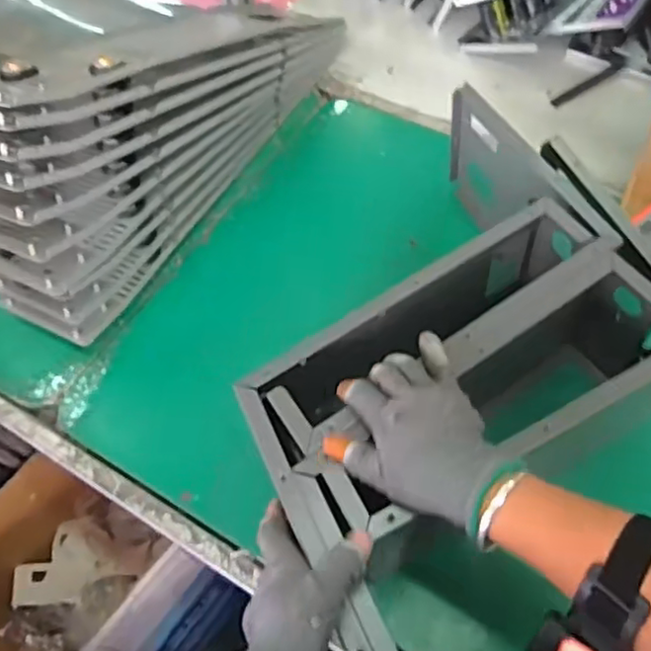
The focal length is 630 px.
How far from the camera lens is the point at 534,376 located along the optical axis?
70.0 cm

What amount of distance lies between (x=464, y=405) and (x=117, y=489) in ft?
1.293

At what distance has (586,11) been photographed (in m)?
0.890

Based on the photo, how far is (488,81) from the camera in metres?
0.970

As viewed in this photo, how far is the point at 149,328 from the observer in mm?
786

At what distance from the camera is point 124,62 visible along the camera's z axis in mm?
679

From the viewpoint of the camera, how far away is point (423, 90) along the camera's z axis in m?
0.926

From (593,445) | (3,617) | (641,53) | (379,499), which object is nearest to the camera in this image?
(379,499)

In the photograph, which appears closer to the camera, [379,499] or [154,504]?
[379,499]

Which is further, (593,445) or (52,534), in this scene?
(52,534)

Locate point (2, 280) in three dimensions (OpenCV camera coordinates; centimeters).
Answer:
(-35.7, -5.8, 74.9)

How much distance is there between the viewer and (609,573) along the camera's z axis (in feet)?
1.177

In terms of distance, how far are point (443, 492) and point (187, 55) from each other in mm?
577

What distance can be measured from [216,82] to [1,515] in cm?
71.3

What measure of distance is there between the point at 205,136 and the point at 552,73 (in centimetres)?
55.5

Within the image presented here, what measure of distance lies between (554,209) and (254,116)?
0.458 metres

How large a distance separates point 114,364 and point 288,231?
26.9 cm

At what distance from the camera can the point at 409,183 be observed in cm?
85.4

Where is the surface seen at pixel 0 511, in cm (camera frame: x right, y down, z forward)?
(-47.0, 26.4, 101.9)

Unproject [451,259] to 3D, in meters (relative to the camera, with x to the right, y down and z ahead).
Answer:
(0.119, -0.064, 0.568)

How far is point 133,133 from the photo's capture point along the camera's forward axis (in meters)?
0.718

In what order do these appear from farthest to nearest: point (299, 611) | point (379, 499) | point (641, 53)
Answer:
point (641, 53) → point (379, 499) → point (299, 611)

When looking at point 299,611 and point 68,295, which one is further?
point 68,295
